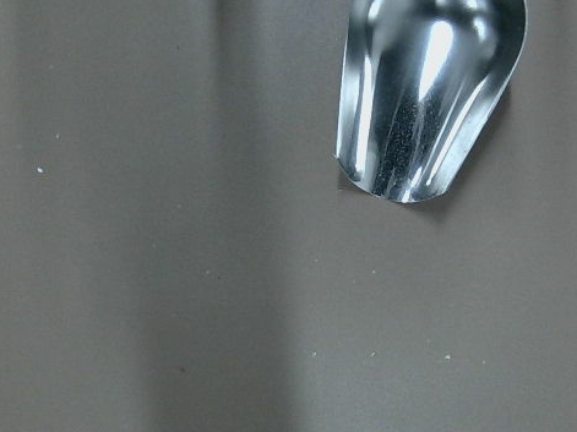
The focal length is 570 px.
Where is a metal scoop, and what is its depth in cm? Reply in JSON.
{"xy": [436, 25], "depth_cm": 31.6}
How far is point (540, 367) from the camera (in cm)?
34.7
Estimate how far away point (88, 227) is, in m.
0.344
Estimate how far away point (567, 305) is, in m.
0.347
